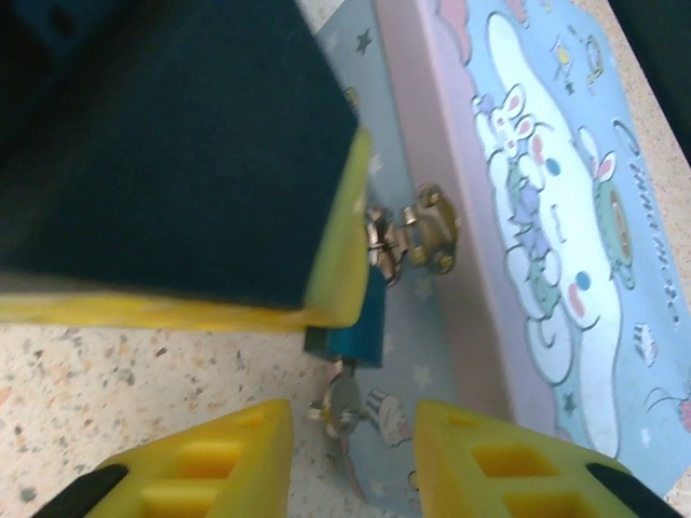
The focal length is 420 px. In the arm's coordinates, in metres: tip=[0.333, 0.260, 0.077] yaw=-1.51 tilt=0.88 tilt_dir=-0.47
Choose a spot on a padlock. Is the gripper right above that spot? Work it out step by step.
Padlock: pixel (362, 341)
Spot straight below the gripper: (337, 417)
Error right in the image ≈ 0.002 m
Error up in the image ≈ 0.017 m
Image right, in the arm's axes = (cos(yaw), sin(yaw)) = (cos(-1.51), sin(-1.51)) = (0.061, -0.998)
Image up, in the arm's axes = (-sin(yaw), cos(yaw)) = (0.998, 0.061)
Move = error right · image right + error up · image up = 0.002 · (0.061, -0.998) + 0.017 · (0.998, 0.061) = (0.017, -0.001) m
Target = tip + move = (0.333, 0.260) + (0.017, -0.001) = (0.350, 0.259) m
Distance to move = √(0.017² + (-0.001)²) = 0.017 m
Lined up (within 0.02 m)? 0.017 < 0.02, so yes
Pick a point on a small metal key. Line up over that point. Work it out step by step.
Small metal key: pixel (343, 416)
Spot straight below the gripper: (337, 417)
Error right in the image ≈ 0.002 m
Error up in the image ≈ 0.000 m
Image right, in the arm's axes = (cos(yaw), sin(yaw)) = (cos(-1.51), sin(-1.51)) = (0.061, -0.998)
Image up, in the arm's axes = (-sin(yaw), cos(yaw)) = (0.998, 0.061)
Move = error right · image right + error up · image up = 0.002 · (0.061, -0.998) + 0.000 · (0.998, 0.061) = (0.000, -0.002) m
Target = tip + move = (0.333, 0.260) + (0.000, -0.002) = (0.333, 0.258) m
Distance to move = √(0.000² + (-0.002)²) = 0.002 m
Lined up before the move (within 0.02 m)? 0.002 < 0.02, so yes
